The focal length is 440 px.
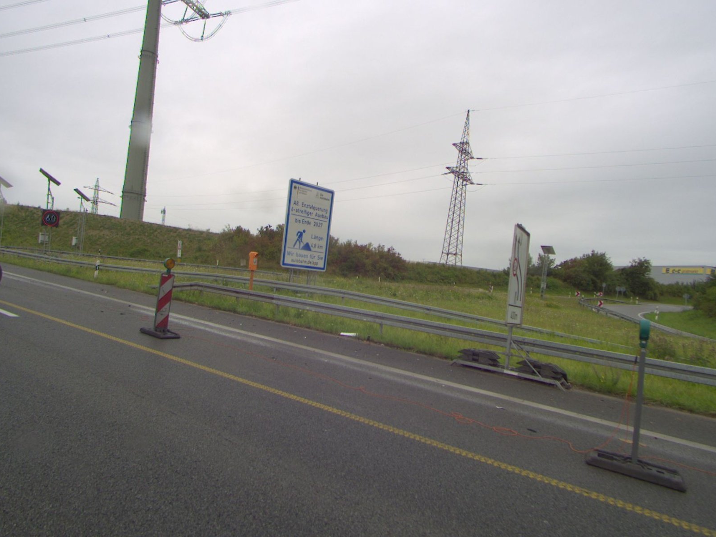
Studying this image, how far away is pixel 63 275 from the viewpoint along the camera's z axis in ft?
71.5

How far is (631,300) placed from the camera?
73974 mm

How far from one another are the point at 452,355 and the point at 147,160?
80161mm

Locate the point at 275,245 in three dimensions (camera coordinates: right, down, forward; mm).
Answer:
(-11498, -3134, 61071)

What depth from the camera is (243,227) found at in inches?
2548

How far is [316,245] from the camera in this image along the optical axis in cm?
2283

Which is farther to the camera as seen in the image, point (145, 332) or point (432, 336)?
point (432, 336)

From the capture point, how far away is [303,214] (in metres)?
22.1

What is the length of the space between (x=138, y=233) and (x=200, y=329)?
188 ft

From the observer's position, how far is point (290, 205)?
21.5 meters

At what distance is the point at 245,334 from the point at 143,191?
76.6 m

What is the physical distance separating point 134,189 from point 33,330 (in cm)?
7703

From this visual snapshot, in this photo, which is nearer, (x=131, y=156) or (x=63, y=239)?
(x=63, y=239)

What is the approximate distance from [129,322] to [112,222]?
61.0m

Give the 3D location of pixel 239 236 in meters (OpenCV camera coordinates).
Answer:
(-16.99, -4.34, 62.75)

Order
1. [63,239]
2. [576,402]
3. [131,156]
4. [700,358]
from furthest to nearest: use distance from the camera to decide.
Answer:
[131,156], [63,239], [700,358], [576,402]

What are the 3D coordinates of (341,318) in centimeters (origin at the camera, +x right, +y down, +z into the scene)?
(-53, 151, 1382)

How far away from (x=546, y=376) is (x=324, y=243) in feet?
51.9

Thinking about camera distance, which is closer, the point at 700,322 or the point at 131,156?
the point at 700,322

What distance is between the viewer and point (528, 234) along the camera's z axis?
976 centimetres

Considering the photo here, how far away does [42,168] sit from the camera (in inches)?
1181

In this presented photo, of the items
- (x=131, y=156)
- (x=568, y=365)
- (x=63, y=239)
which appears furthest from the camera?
(x=131, y=156)

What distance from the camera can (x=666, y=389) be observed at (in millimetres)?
9131
